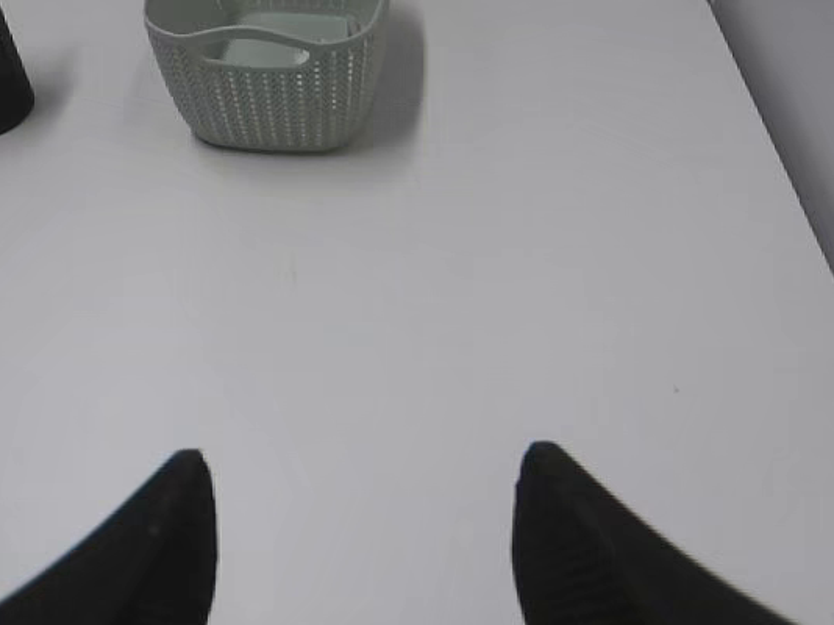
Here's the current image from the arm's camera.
1. sideways and vertical correction to aim the gripper at the basket located at (264, 74)?
Options: 5.5 centimeters to the left, 3.1 centimeters down | 5.5 centimeters to the right, 3.1 centimeters down | 5.5 centimeters to the right, 3.1 centimeters up | 5.5 centimeters to the left, 3.1 centimeters up
5.5 centimeters to the left, 3.1 centimeters up
2. How far ahead, along the approach direction, is the basket located at (264, 74) from the gripper fingers?
Options: 59.0 centimeters | 38.8 centimeters | 25.6 centimeters
38.8 centimeters
